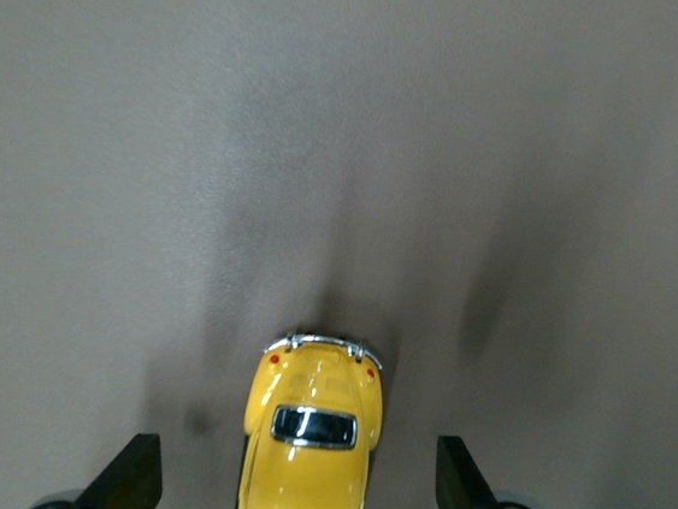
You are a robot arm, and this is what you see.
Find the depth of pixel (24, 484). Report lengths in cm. Approximately 17.1 cm
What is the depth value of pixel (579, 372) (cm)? Approximately 17.3 cm
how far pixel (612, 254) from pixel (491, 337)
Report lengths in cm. Approximately 5.2 cm
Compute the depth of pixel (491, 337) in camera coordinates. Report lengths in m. Approximately 0.171 m
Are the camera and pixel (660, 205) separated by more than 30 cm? No
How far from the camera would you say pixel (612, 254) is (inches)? Approximately 6.6 in
